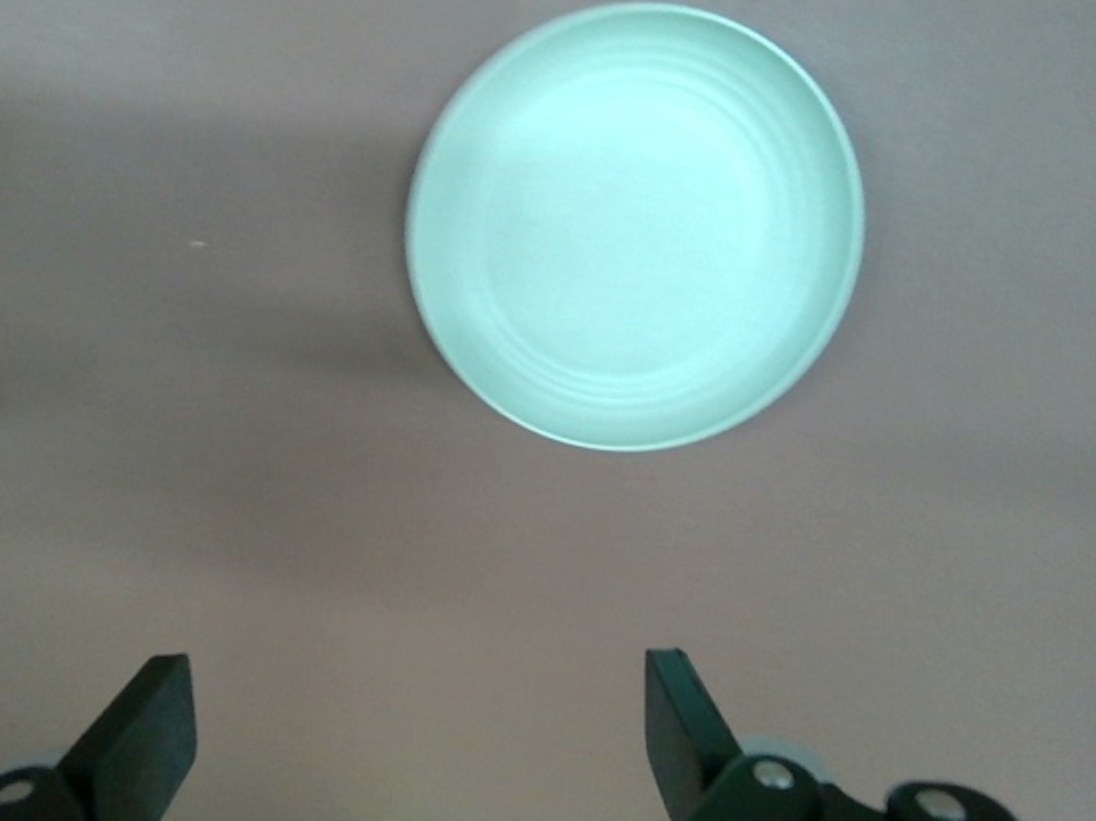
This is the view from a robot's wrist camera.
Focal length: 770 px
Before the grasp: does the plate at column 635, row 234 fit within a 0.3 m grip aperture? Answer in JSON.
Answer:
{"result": true}
